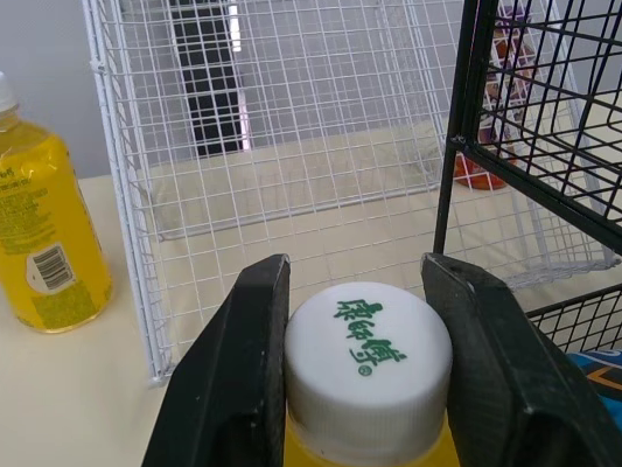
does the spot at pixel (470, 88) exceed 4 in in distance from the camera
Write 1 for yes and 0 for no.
1
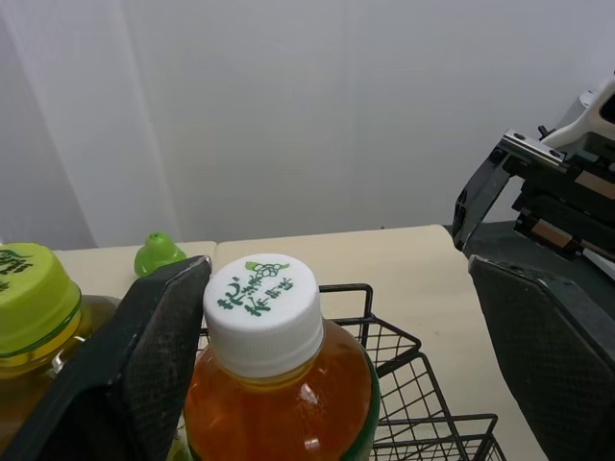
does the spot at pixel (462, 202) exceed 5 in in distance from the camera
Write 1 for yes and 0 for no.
1
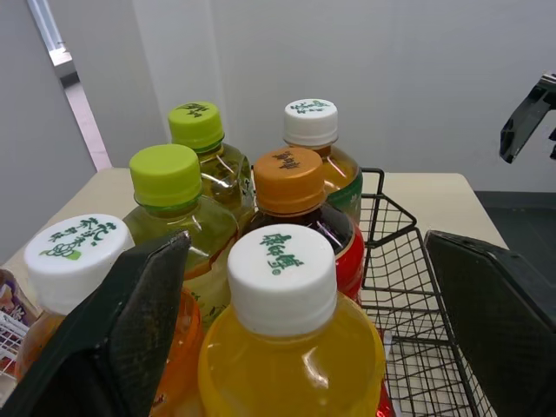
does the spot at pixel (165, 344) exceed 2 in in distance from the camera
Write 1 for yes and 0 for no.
1
